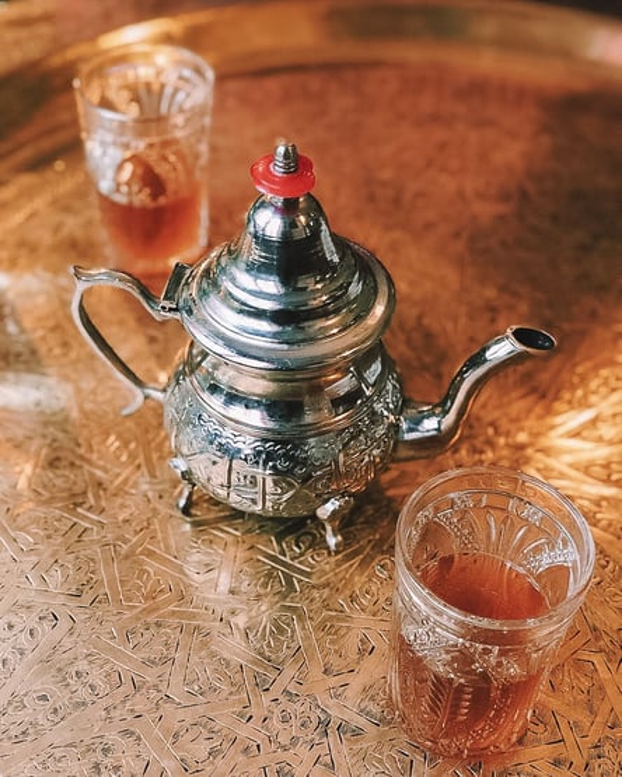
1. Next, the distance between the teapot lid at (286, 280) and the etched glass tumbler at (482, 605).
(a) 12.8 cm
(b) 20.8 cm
a
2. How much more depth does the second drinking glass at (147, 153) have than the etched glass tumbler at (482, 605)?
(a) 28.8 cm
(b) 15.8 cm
b
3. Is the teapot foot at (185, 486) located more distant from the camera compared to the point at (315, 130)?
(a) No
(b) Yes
a
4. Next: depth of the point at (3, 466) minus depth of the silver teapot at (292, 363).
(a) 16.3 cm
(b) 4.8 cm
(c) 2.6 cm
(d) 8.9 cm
d
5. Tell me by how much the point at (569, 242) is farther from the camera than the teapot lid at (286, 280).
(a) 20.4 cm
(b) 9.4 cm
a
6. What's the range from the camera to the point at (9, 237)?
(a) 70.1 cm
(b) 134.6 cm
a
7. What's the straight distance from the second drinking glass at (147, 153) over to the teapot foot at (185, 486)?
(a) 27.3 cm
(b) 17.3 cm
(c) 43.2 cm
b
